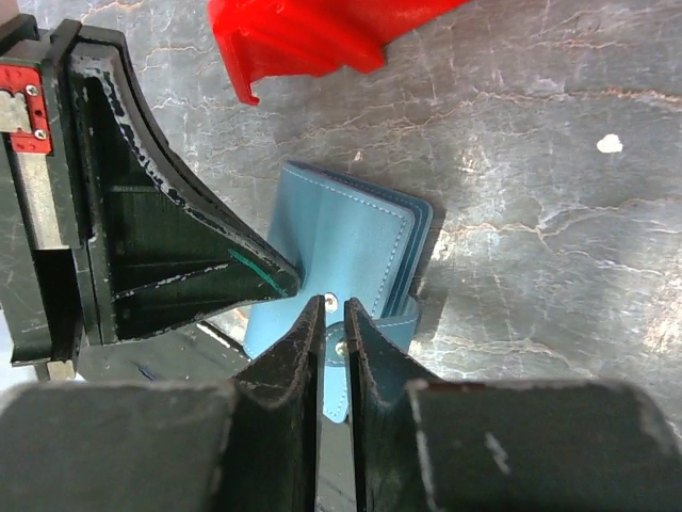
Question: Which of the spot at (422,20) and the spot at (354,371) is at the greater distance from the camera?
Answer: The spot at (422,20)

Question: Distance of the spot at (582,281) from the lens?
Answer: 14.8 cm

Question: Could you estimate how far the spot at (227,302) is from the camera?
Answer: 18.0 cm

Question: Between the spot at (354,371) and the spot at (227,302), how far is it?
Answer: 10.8 cm

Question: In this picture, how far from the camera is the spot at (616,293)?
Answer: 14.3 cm

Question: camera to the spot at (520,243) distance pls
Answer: 15.8 cm

